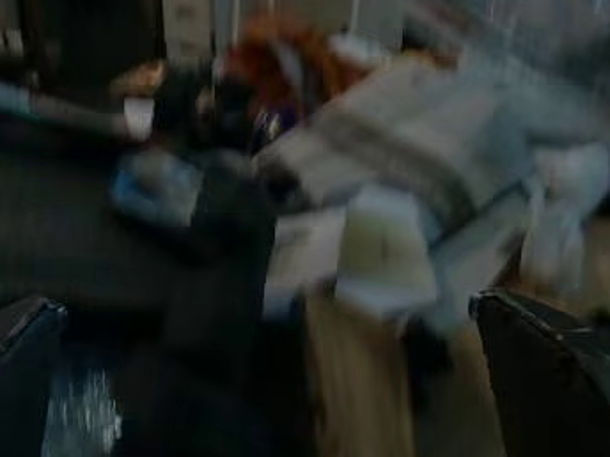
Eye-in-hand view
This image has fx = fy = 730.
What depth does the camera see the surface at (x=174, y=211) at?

About 0.349 m from the camera.

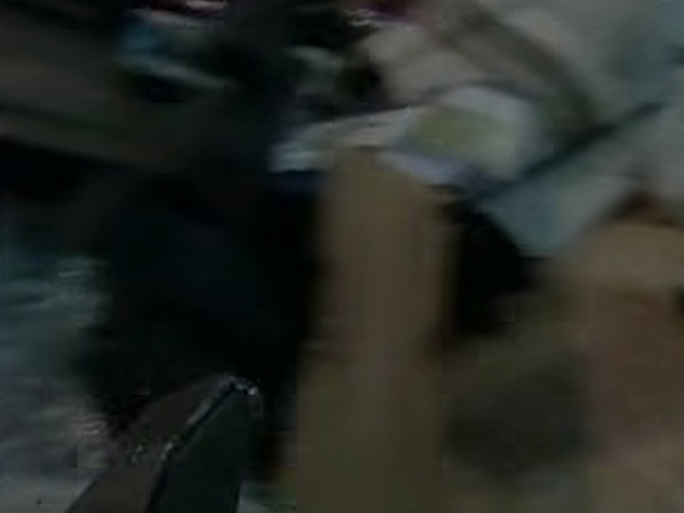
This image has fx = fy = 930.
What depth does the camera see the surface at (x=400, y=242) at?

About 0.245 m from the camera.

